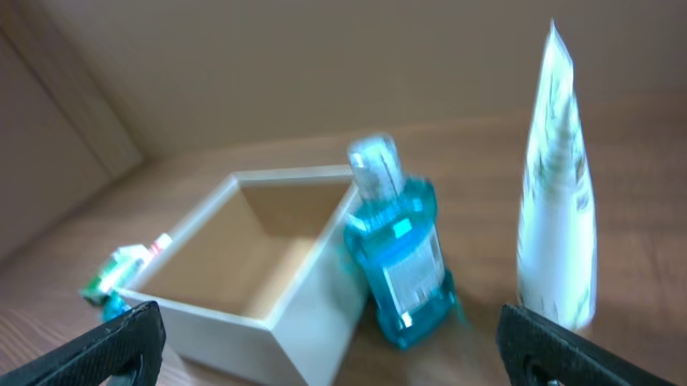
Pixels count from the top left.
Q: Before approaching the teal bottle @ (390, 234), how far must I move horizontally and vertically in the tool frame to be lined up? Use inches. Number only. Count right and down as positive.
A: [1.3, 2.2]
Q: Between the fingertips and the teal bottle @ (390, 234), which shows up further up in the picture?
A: the teal bottle @ (390, 234)
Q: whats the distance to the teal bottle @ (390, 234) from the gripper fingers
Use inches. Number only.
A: 5.9
